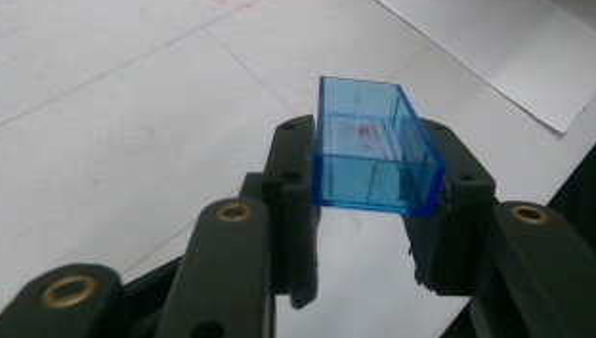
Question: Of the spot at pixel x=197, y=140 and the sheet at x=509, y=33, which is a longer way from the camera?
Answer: sheet at x=509, y=33

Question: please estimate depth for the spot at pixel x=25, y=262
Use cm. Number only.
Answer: 16.7

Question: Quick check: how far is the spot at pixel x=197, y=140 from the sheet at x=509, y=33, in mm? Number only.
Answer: 211

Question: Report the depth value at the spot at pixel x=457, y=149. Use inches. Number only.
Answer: 3.8

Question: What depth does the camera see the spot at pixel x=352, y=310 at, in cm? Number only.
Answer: 16.9

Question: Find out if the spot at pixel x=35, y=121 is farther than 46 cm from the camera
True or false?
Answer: False

